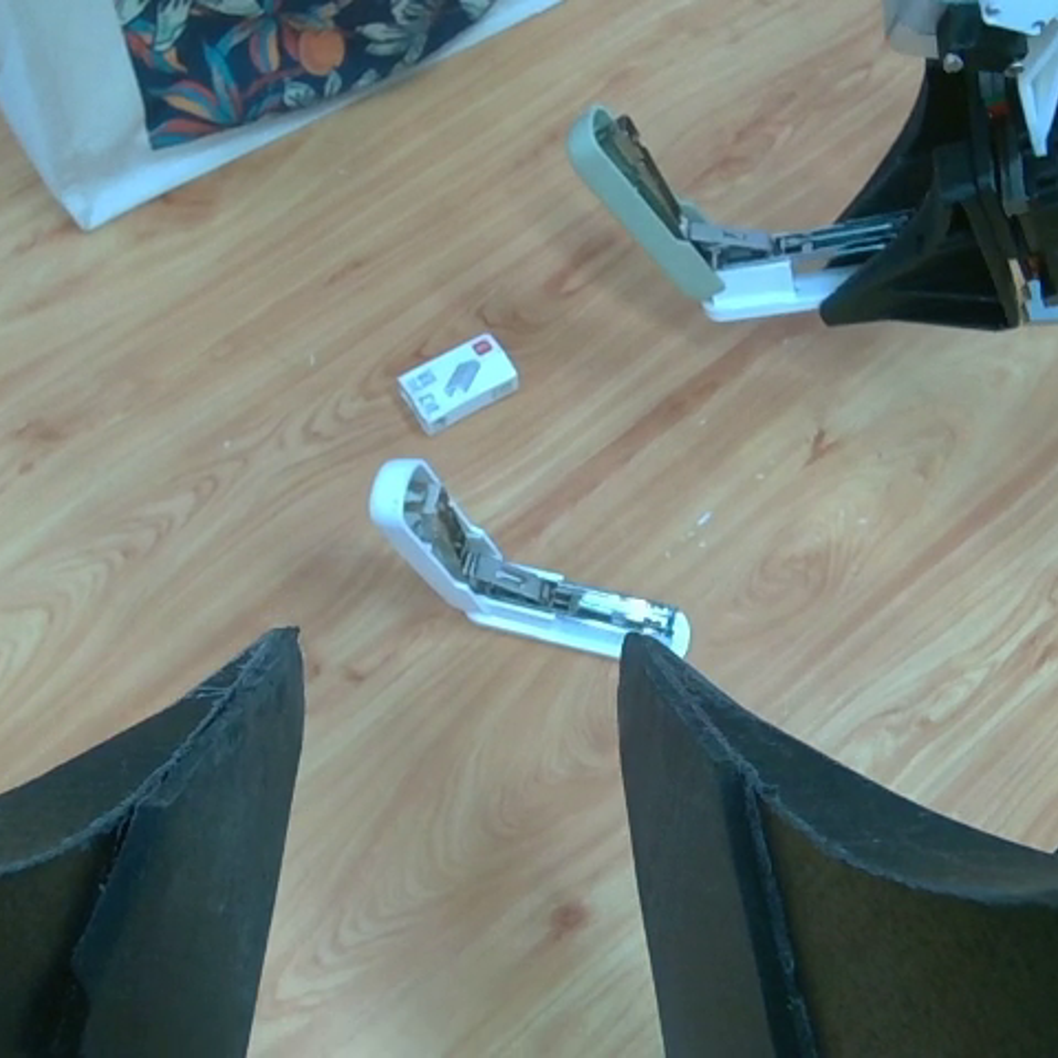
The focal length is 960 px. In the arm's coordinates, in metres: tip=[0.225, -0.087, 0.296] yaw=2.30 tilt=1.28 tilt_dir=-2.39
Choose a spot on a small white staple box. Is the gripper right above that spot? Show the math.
Small white staple box: at (459, 380)
Going straight down, the gripper lands at: (484, 831)
Error right in the image ≈ -0.014 m
Error up in the image ≈ 0.217 m
Image right, in the arm's axes = (cos(yaw), sin(yaw)) = (cos(2.30), sin(2.30)) = (-0.666, 0.746)
Image up, in the arm's axes = (-sin(yaw), cos(yaw)) = (-0.746, -0.666)
Move = error right × image right + error up × image up = -0.014 × (-0.666, 0.746) + 0.217 × (-0.746, -0.666) = (-0.153, -0.155) m
New position = tip + move = (0.225, -0.087) + (-0.153, -0.155) = (0.072, -0.242) m
Distance to move = √((-0.153)² + (-0.155)²) = 0.218 m
Lined up (within 0.02 m)? 0.218 ≥ 0.02, so no
